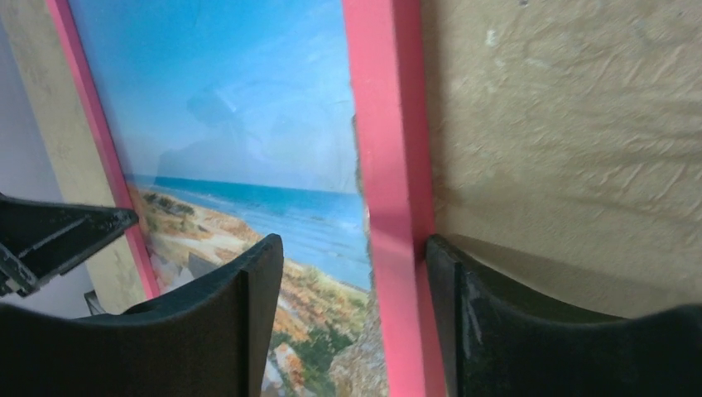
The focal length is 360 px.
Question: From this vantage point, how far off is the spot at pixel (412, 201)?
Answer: 14.0 centimetres

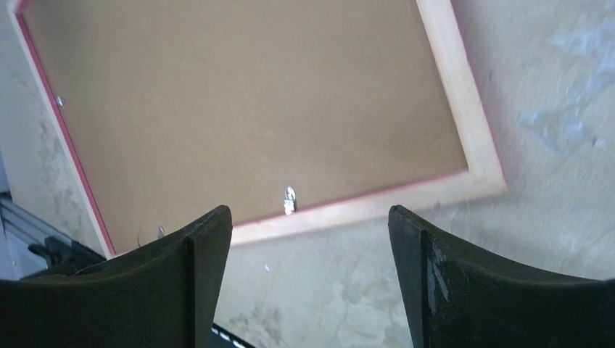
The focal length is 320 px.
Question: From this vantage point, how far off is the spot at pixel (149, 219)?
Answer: 34.8 centimetres

